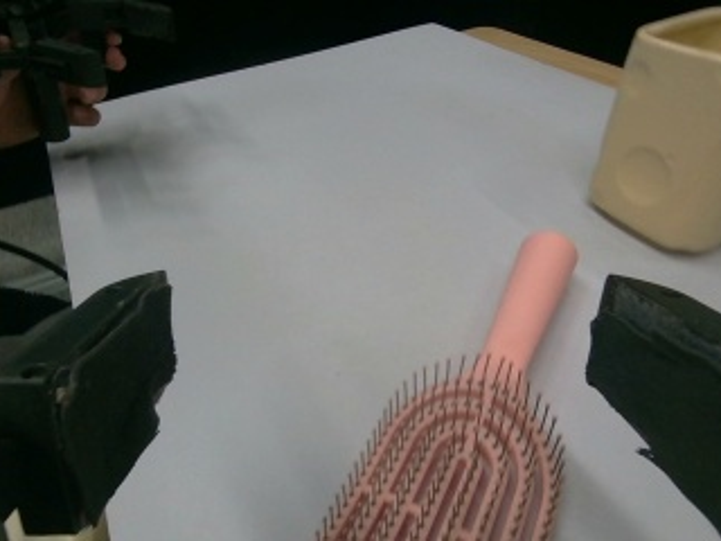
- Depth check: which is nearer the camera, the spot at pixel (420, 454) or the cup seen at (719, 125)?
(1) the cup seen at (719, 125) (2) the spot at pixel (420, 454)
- (2) the spot at pixel (420, 454)
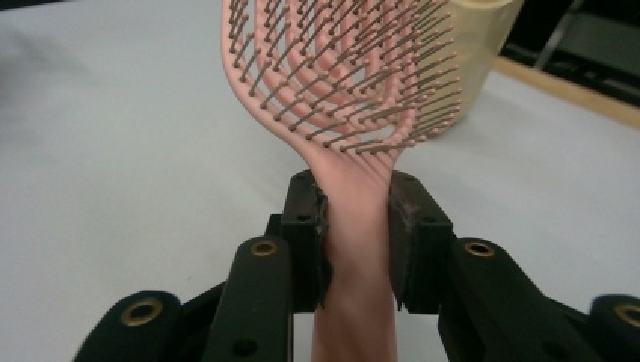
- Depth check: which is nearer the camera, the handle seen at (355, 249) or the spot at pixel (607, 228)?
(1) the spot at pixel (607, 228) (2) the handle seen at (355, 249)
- (2) the handle seen at (355, 249)
